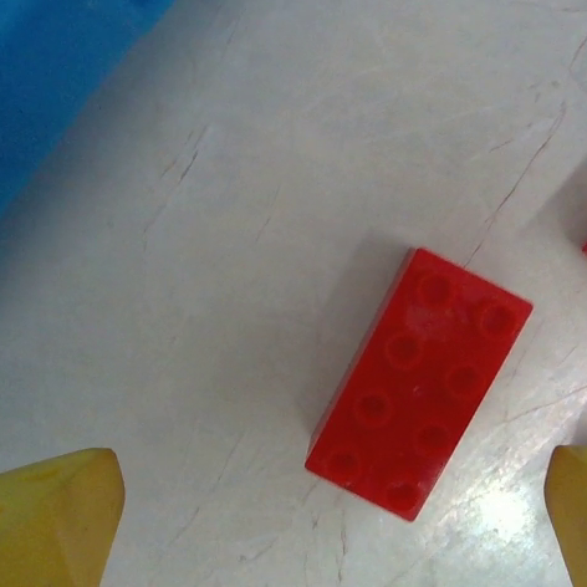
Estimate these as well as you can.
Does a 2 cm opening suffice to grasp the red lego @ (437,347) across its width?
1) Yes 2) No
2) No
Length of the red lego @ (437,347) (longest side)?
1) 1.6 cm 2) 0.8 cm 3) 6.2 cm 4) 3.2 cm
3) 6.2 cm
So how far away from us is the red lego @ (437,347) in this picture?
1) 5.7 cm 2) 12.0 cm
2) 12.0 cm
